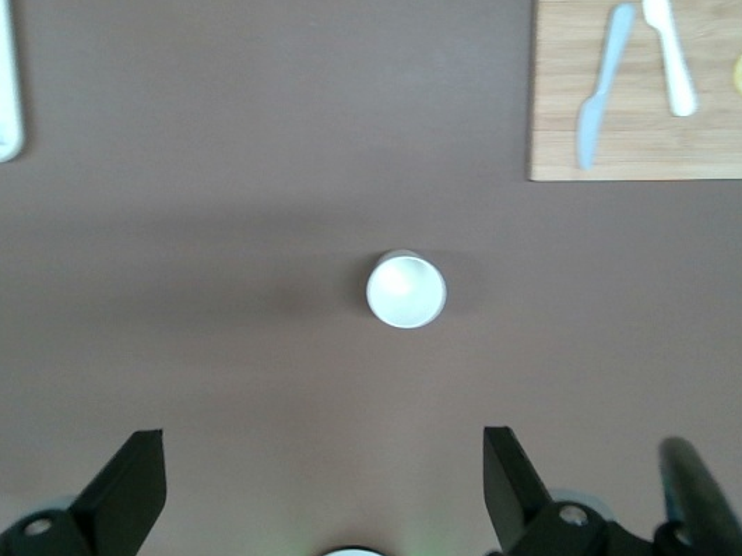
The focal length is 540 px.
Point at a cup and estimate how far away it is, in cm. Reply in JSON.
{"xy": [404, 289], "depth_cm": 55.2}
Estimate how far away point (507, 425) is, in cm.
67.2
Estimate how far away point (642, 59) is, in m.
0.572
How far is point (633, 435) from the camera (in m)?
0.673
